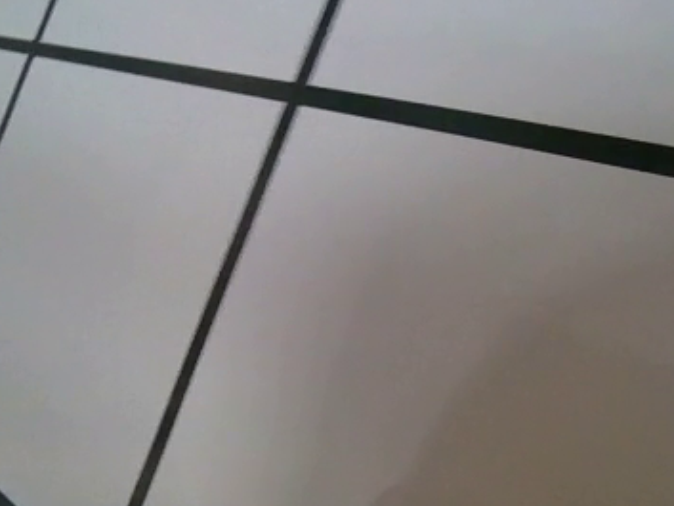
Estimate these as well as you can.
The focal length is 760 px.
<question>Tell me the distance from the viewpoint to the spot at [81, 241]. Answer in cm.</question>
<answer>about 17 cm</answer>
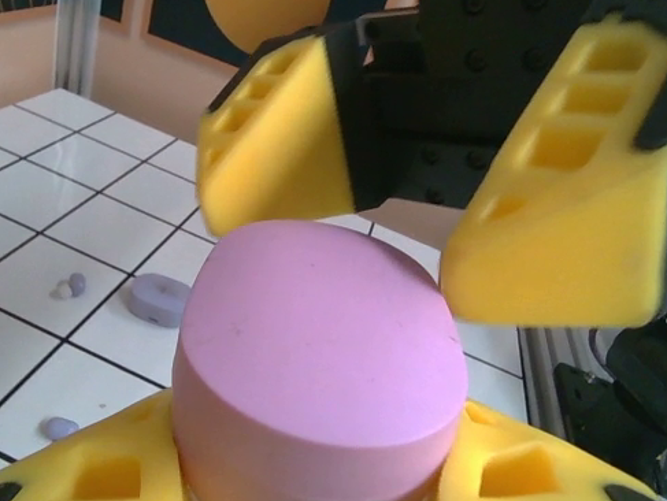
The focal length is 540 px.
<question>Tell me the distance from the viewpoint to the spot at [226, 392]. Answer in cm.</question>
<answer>about 6 cm</answer>
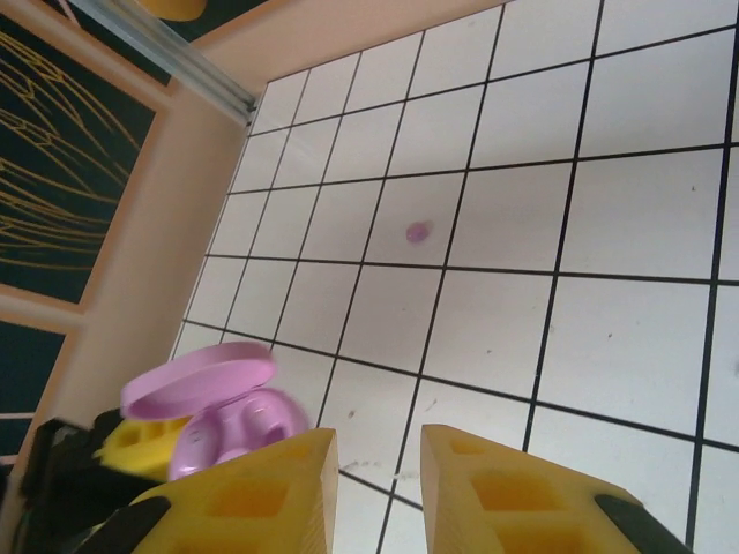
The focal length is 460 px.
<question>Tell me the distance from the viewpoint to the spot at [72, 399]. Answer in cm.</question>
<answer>about 62 cm</answer>
